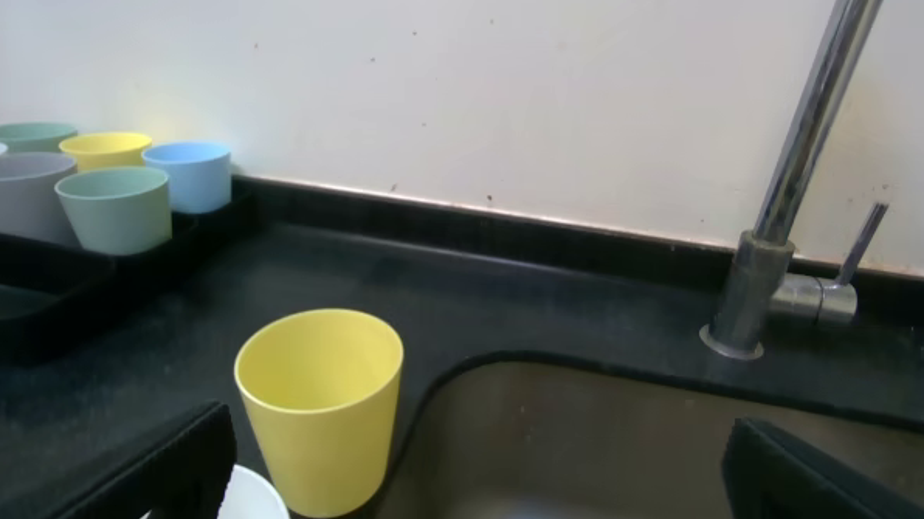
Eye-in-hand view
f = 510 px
Operator: Tell me whether the black tray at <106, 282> or the yellow cup at <320, 363> is closer to the end effector's fingertips.
Robot: The yellow cup.
Operator: State the distance between the gripper fingertips and the faucet. In inches, please.
Robot: 13.0 inches.
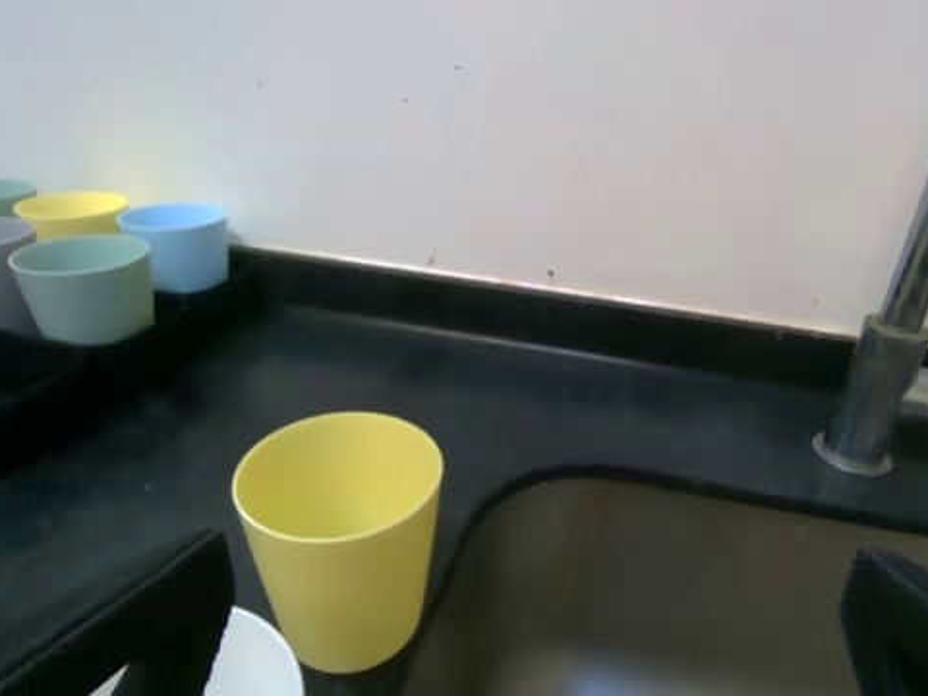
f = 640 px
Operator: Tell me whether the faucet or the green cup at <103, 296> is closer to the end effector's fingertips.
Robot: The faucet.
Operator: State the distance between the gripper fingertips and the yellow cup at <339, 480>. In inches, please.
Robot: 7.6 inches.
